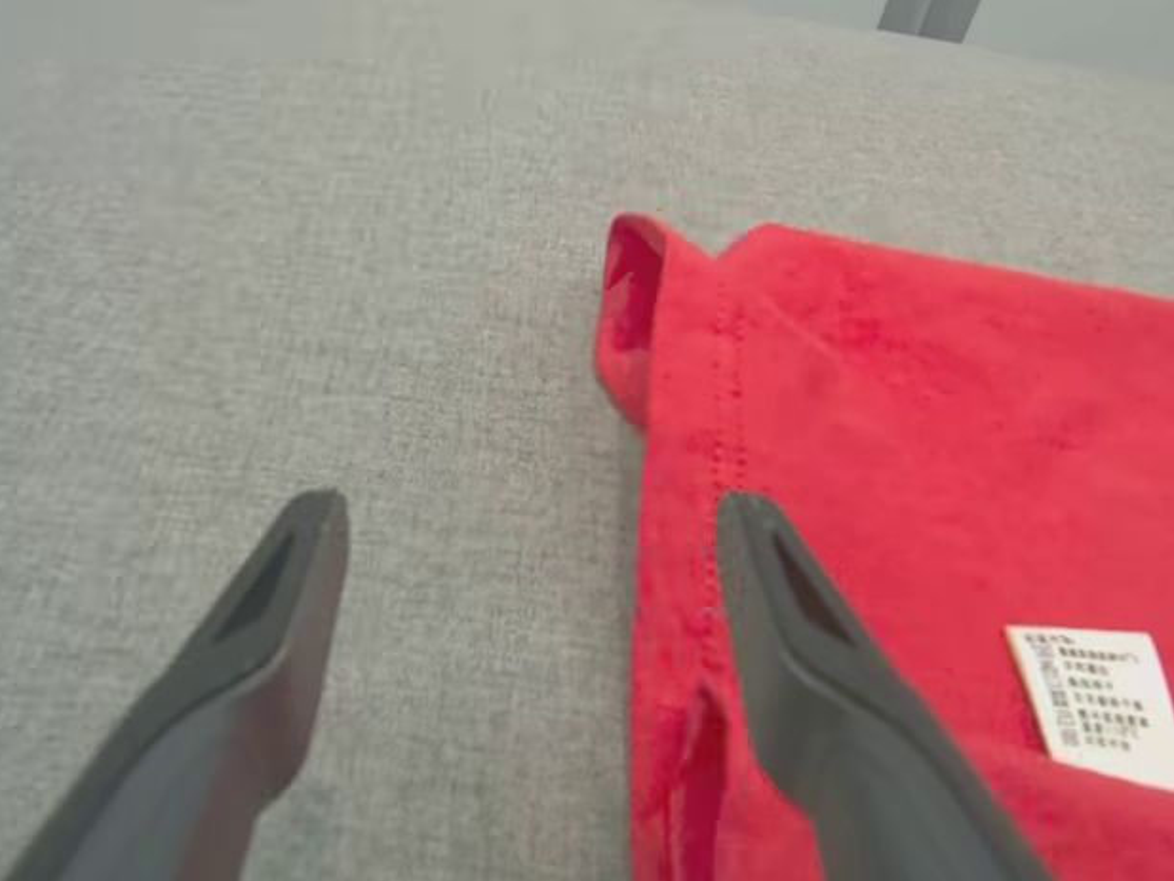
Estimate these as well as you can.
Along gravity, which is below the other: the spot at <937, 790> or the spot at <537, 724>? The spot at <537, 724> is lower.
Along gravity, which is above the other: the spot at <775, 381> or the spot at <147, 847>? The spot at <147, 847> is higher.
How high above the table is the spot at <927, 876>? Its height is 73 mm.
